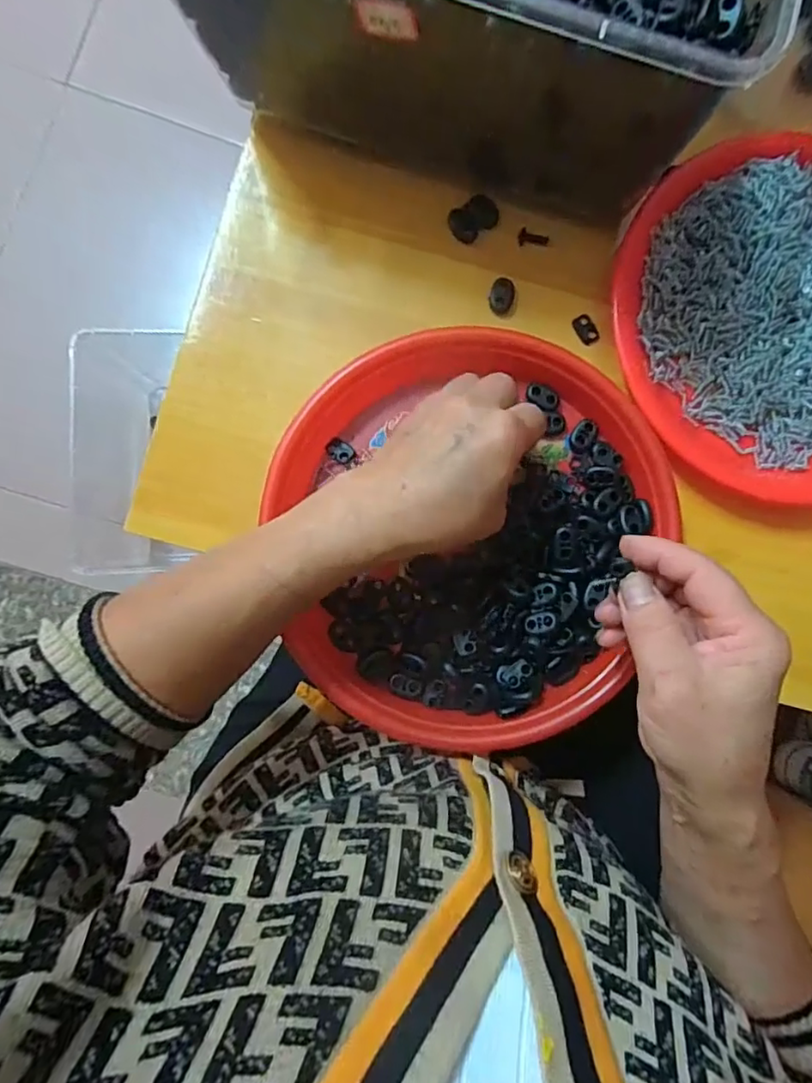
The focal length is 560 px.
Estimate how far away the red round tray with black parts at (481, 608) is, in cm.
33.0
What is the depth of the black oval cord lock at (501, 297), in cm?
35.2
